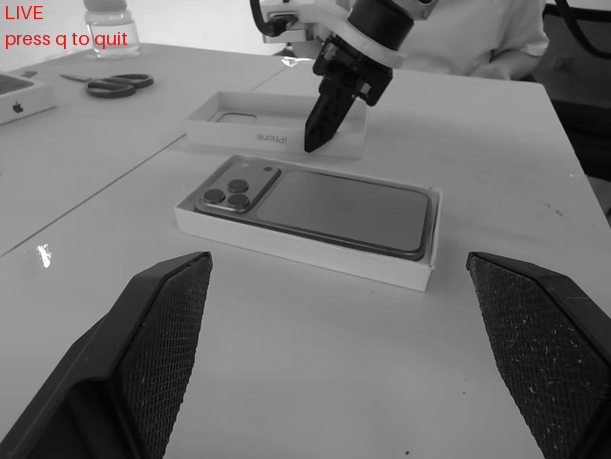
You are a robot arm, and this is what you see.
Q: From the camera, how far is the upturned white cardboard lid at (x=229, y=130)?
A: I'd say 37.8 centimetres.
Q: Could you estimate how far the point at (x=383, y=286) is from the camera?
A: Somewhere near 23.1 centimetres.
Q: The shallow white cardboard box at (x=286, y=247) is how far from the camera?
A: Approximately 24.2 centimetres.
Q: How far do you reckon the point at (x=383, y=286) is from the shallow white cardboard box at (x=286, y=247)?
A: I'd say 6.5 centimetres.
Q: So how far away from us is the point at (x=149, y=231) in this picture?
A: 27.2 centimetres from the camera.
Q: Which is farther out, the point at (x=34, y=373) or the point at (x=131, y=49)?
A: the point at (x=131, y=49)
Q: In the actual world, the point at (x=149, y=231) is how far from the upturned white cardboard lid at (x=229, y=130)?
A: Straight line: 15.1 centimetres.
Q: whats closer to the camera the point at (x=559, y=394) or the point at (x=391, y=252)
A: The point at (x=559, y=394), by the look of it.
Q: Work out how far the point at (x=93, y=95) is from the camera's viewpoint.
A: It's 49.4 centimetres away.
